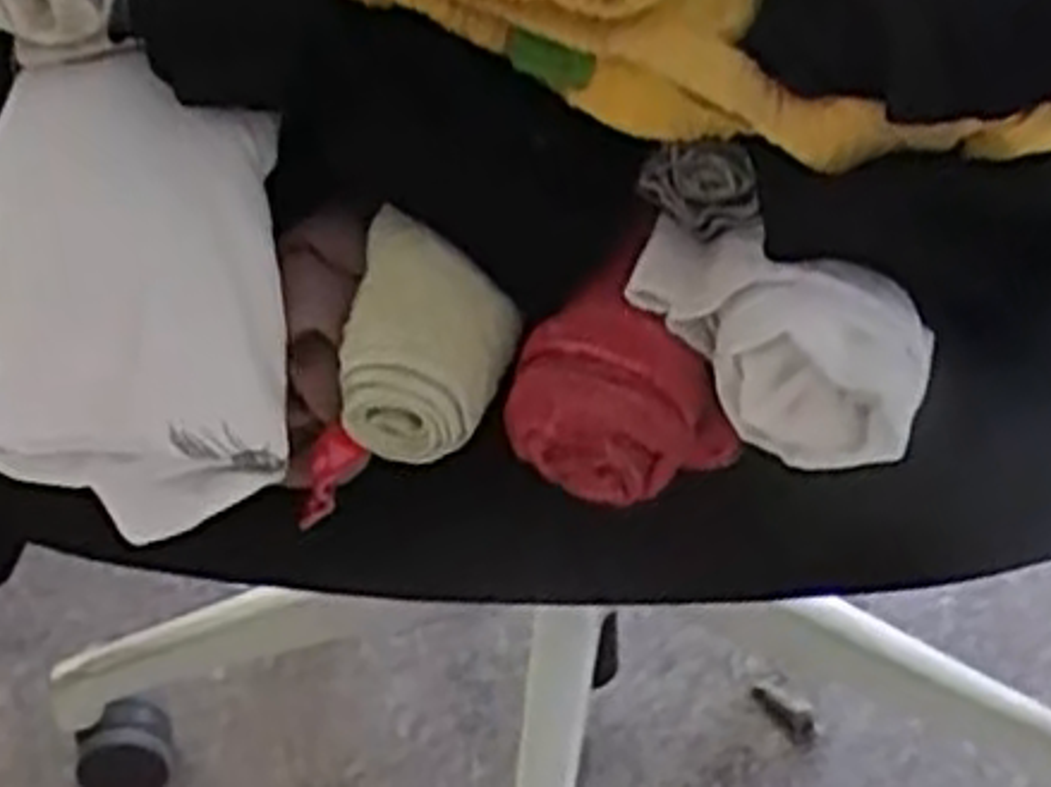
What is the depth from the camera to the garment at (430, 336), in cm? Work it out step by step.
Opposite edges: (395, 208), (395, 462)
True size parallel to the image plane ≈ 9.6 cm
Size in pixels = 462 - 208 = 254 px
Focal length ≈ 1520 px
Distance from the camera = focal length × true size / size in pixels = 1520 × 9.6 / 254 = 57.4 cm
